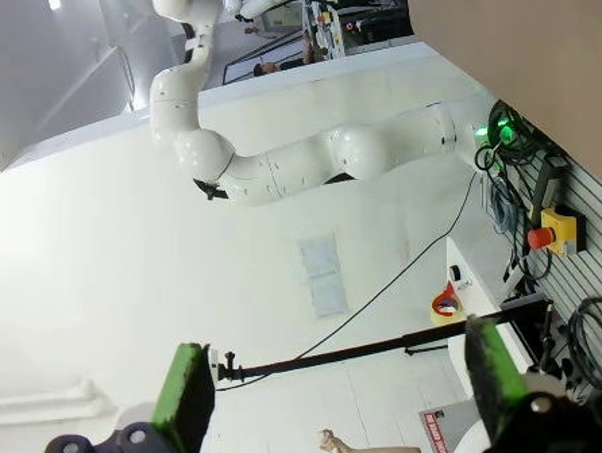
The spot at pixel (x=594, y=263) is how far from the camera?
~789 millimetres.
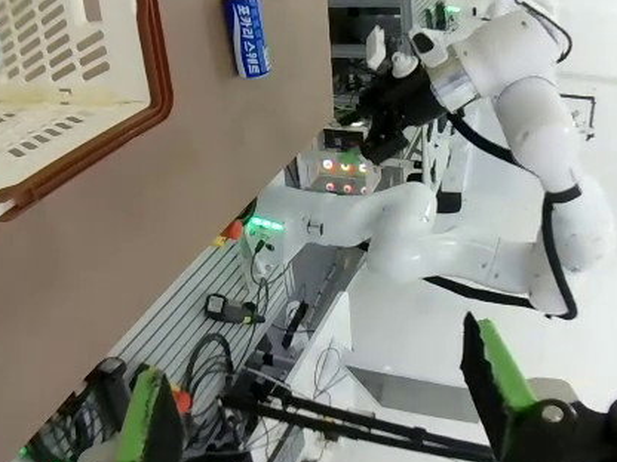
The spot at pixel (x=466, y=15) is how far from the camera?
~3094 millimetres.
